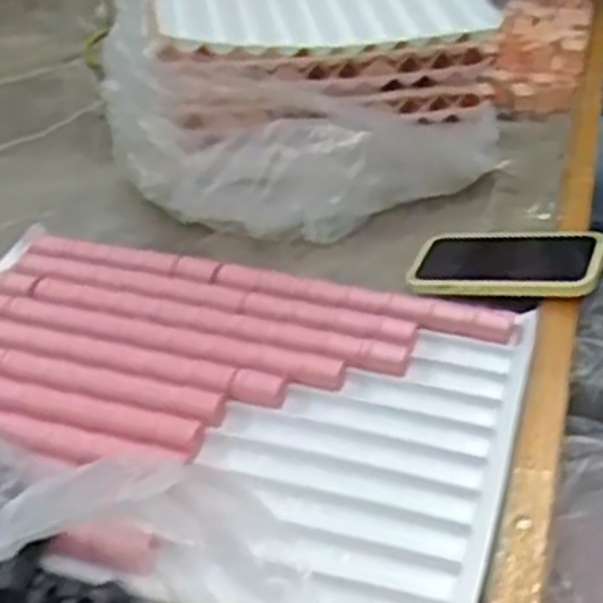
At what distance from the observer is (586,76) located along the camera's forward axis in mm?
1115

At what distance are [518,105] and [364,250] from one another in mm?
362

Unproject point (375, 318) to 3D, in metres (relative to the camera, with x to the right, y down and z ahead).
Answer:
(0.057, 0.013, 0.712)

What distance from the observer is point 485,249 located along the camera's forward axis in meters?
0.816

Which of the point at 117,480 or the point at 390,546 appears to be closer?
the point at 117,480

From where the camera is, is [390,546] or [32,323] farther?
[32,323]

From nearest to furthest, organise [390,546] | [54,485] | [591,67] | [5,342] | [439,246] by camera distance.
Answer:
[54,485]
[390,546]
[5,342]
[439,246]
[591,67]

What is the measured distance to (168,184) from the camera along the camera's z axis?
854 mm

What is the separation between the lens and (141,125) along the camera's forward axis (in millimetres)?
851

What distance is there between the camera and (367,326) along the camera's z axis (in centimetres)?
70.5

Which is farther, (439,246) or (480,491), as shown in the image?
(439,246)

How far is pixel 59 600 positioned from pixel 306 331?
27.0cm

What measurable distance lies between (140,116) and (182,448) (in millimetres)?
356

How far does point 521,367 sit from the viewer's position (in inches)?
26.64

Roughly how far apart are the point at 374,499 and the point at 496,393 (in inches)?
5.29

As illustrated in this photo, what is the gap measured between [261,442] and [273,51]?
0.366 metres

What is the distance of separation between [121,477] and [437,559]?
205 mm

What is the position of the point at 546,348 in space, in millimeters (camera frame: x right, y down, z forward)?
(183, 35, 697)

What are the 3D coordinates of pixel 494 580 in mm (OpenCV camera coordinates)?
(108, 156, 525)

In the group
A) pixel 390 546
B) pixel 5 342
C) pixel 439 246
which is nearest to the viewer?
pixel 390 546

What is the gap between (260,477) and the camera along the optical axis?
59.8cm

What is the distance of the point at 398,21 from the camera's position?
2.875 feet

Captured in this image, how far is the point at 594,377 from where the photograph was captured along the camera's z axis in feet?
3.233
